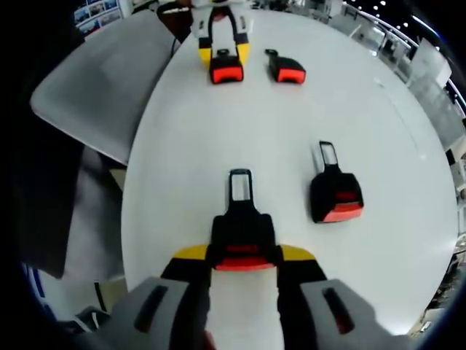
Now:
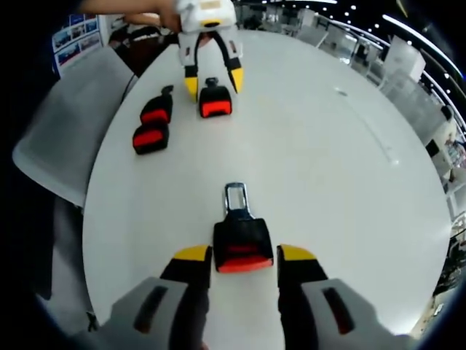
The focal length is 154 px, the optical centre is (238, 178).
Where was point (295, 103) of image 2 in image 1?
[349, 87]
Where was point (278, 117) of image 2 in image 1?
[339, 96]
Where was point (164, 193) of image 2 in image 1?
[250, 145]
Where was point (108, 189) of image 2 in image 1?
[169, 140]
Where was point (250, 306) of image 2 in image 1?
[333, 261]
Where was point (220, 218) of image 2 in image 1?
[310, 173]
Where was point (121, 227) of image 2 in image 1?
[192, 180]
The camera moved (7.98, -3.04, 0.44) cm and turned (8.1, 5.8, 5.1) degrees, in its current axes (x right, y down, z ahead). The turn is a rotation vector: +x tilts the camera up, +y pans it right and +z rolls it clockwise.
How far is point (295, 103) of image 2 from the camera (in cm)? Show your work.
In image 1: (349, 87)
Lens distortion: too large to triangulate
Estimated depth: about 26.3 cm
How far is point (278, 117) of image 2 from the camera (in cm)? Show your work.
In image 1: (339, 96)
Lens distortion: too large to triangulate
Estimated depth: about 23.5 cm
